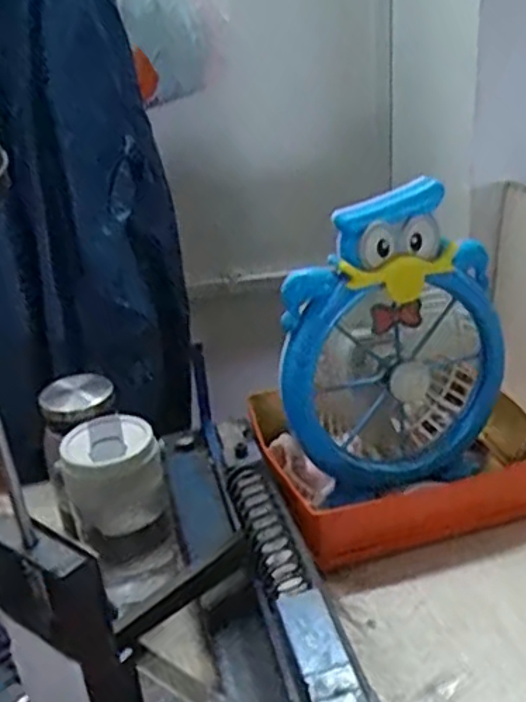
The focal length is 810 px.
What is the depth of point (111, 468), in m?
0.655
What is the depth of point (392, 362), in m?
0.731
